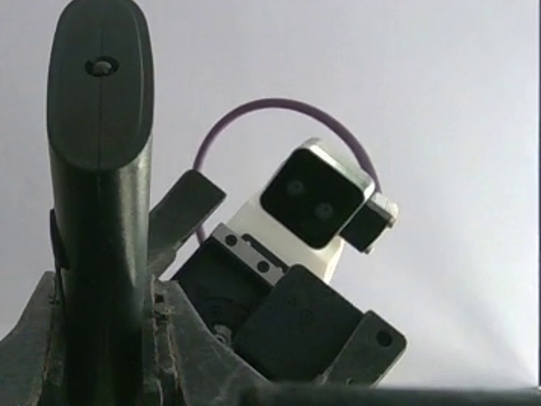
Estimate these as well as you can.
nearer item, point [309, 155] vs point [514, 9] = point [309, 155]
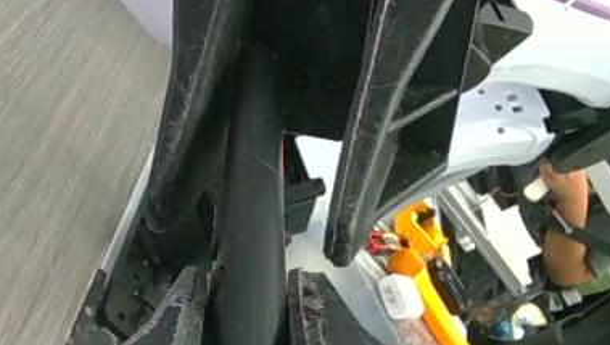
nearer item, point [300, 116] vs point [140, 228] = point [300, 116]
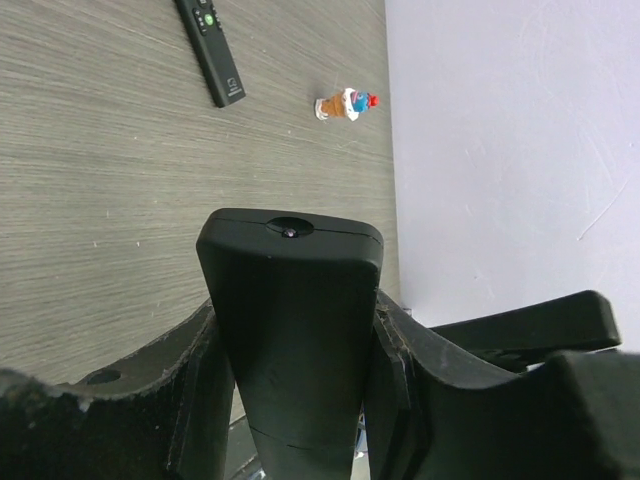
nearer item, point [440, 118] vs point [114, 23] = point [114, 23]
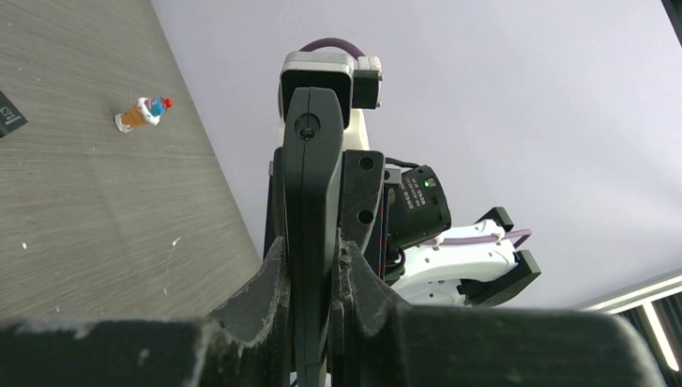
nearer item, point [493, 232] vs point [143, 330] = point [143, 330]
